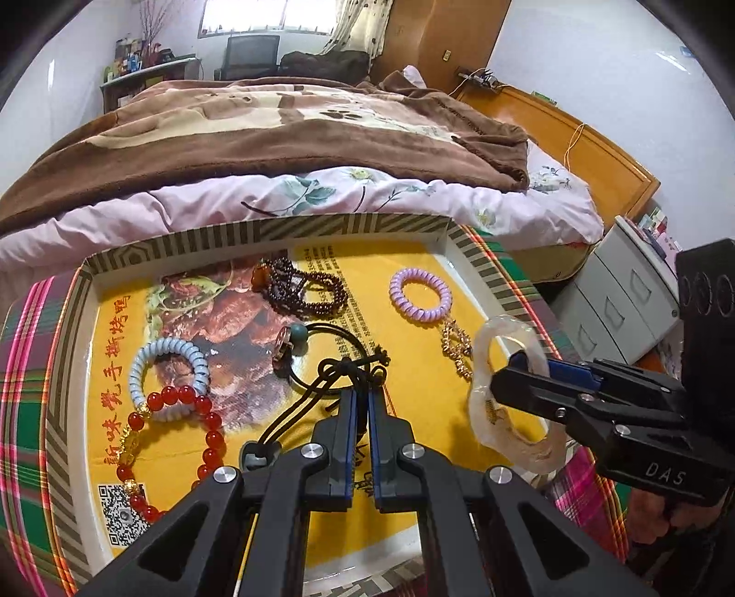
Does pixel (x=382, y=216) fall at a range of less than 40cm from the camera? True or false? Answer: true
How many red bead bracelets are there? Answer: There is one red bead bracelet.
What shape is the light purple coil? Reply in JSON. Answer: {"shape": "ring"}
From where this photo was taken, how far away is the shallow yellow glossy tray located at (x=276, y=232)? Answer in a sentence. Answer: The depth is 20.2cm.
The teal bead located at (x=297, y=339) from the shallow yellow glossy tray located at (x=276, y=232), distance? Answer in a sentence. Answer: It's about 9.2cm.
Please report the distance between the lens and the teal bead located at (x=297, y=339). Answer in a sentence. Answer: I'd say 16.3cm.
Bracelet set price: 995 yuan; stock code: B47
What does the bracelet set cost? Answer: The bracelet set costs 995 yuan.
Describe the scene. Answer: A black gripper reaches over a shallow yellow-bottomed tray holding bracelets, coiled bands and other small accessories. The tray rests on a colourful plaid cloth. Behind it is a bed with a brown blanket, in a bedroom with a window at the back.
